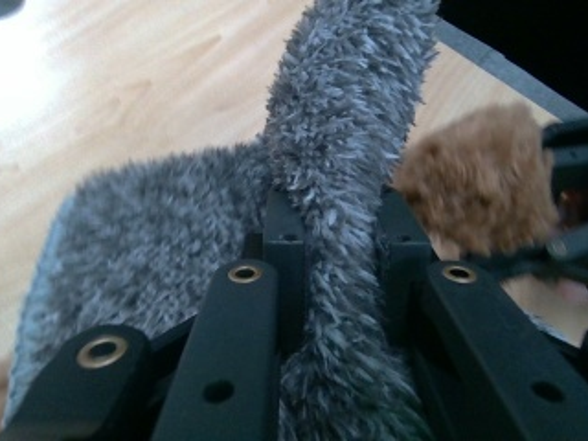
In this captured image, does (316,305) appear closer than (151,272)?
Yes

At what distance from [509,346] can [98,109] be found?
27.5 cm

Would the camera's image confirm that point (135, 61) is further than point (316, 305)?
Yes

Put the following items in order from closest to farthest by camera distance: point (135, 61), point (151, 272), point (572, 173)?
1. point (151, 272)
2. point (572, 173)
3. point (135, 61)

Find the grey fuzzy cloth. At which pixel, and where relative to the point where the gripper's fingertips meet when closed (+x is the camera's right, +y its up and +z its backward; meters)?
(339, 120), offset (0.003, 0.020, 0.010)

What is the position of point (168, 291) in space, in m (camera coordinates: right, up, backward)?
(-0.034, -0.019, -0.110)

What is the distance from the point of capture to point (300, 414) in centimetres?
8.4

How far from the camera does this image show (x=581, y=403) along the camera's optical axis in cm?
4.7

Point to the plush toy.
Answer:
(474,184)

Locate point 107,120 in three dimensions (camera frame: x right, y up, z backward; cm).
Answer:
(-12.0, 6.5, -26.0)

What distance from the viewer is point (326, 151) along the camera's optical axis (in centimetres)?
9.7

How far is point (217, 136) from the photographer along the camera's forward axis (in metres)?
0.269

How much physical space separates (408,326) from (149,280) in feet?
0.228

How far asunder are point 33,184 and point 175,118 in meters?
0.093

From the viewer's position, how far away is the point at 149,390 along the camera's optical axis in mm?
64

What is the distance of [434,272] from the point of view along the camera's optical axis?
0.076 meters

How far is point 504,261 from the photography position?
16.3 cm

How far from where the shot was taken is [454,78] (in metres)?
0.340

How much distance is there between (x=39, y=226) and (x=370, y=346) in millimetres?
209
